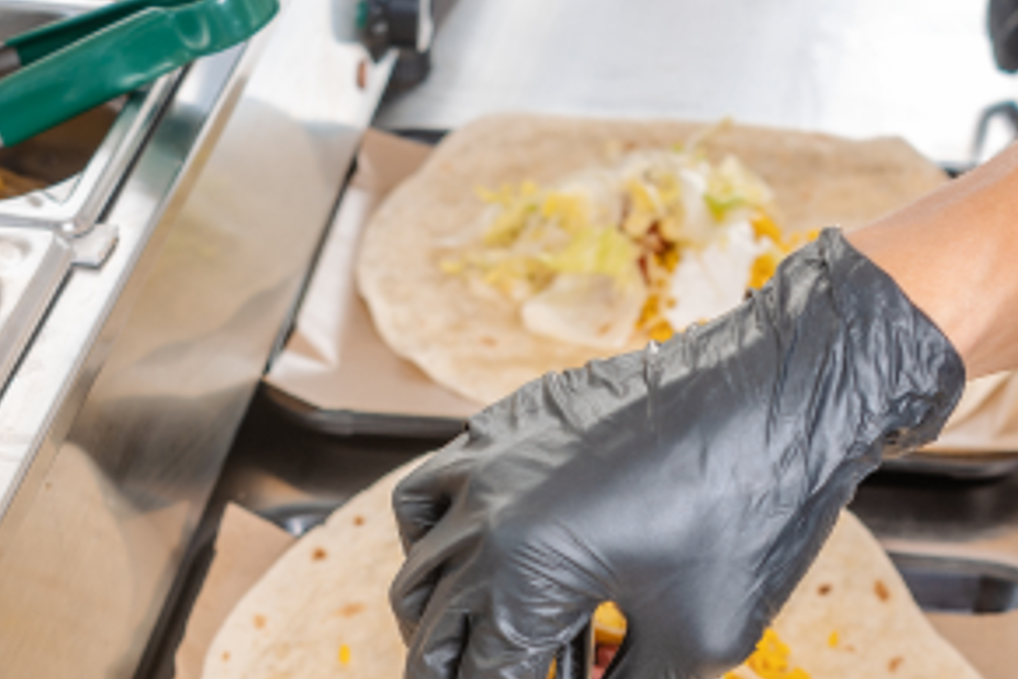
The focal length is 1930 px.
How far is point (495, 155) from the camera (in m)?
0.839
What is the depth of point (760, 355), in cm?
46.5
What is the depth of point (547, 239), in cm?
77.2
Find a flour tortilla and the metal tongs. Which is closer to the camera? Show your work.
Flour tortilla: at (543, 159), depth ≈ 83.6 cm
Metal tongs: at (1, 85), depth ≈ 60.9 cm
Comparison: 60.9 < 83.6
Closer: metal tongs
